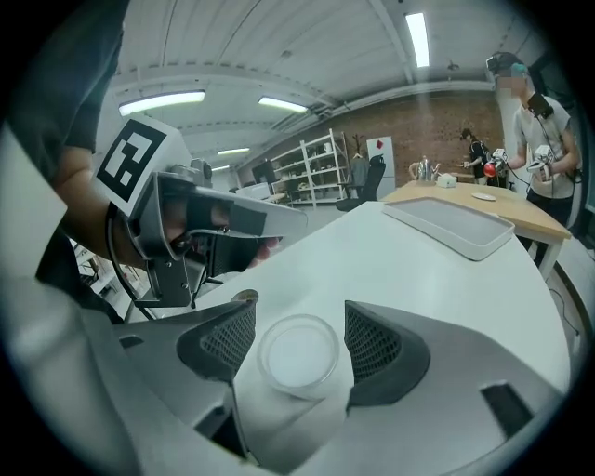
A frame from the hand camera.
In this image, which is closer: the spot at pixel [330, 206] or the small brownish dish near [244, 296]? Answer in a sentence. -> In the depth comparison of the spot at pixel [330, 206] and the small brownish dish near [244, 296], the closer one is the small brownish dish near [244, 296].
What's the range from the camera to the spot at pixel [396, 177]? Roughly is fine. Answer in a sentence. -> The camera is separated from the spot at pixel [396, 177] by 9 feet.
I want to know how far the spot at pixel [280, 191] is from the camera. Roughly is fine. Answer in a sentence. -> The distance between the lens and the spot at pixel [280, 191] is 17 feet.
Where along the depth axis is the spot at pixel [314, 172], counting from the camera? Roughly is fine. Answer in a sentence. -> The spot at pixel [314, 172] appears at a camera distance of 12 feet.
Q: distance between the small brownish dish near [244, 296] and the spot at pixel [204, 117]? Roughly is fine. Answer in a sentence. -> A string stretched from the small brownish dish near [244, 296] to the spot at pixel [204, 117] would measure 13 feet.
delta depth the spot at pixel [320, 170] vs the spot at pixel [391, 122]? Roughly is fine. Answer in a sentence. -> Along the optical axis, the spot at pixel [320, 170] lies beyond the spot at pixel [391, 122] by 5 feet.
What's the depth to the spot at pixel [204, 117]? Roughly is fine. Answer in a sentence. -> In camera coordinates, the spot at pixel [204, 117] has a depth of 7 feet.
